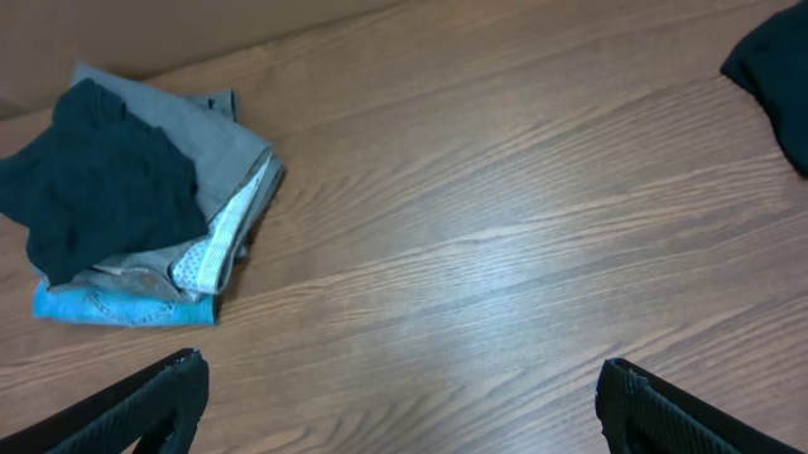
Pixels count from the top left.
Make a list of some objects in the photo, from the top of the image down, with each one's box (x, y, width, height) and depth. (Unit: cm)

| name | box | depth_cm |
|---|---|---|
| dark teal cloth | [721, 1, 87, 176] | 50.9 |
| gray folded cloth | [49, 63, 234, 238] | 47.4 |
| dark teal cloth | [0, 79, 207, 206] | 43.2 |
| light blue folded cloth | [33, 281, 183, 46] | 46.7 |

